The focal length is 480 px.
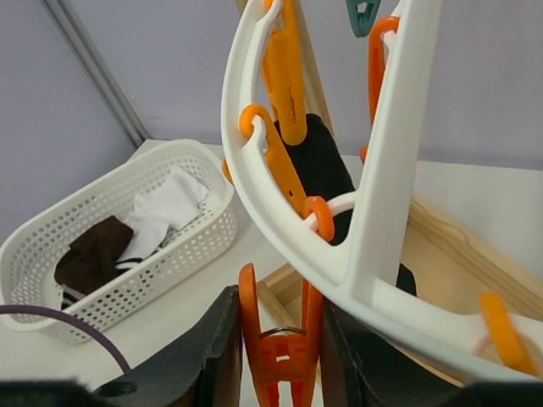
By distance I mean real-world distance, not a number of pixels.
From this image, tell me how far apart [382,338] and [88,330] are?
23.93 inches

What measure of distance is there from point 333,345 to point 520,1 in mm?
530

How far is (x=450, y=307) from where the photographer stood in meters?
0.524

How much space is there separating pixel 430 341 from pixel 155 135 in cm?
97.4

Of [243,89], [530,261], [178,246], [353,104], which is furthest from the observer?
[353,104]

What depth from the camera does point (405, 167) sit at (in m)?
0.122

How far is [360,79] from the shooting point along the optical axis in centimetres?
68.5

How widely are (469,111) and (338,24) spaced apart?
20.5cm

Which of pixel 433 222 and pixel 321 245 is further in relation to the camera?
pixel 433 222

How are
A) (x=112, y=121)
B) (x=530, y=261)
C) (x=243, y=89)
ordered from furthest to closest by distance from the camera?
(x=112, y=121), (x=530, y=261), (x=243, y=89)

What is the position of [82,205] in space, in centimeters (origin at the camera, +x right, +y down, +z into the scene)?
(-30.2, 0.4, 77.4)

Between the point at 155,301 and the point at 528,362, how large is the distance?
63.2 centimetres

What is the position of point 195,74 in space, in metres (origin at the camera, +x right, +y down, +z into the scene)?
(-0.126, -0.214, 0.819)

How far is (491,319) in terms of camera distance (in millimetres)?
88

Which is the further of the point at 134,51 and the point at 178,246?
the point at 134,51

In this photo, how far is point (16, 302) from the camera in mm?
670

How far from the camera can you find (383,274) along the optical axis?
10.7cm

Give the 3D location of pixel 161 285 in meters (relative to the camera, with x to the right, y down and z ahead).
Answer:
(-0.151, 0.114, 0.656)

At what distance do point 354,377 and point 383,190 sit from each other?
49 millimetres

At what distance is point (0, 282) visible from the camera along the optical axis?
665 mm

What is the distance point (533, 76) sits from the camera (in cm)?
55.2

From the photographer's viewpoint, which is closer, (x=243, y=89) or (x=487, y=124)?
(x=243, y=89)

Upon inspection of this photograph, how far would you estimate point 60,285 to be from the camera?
2.444 feet
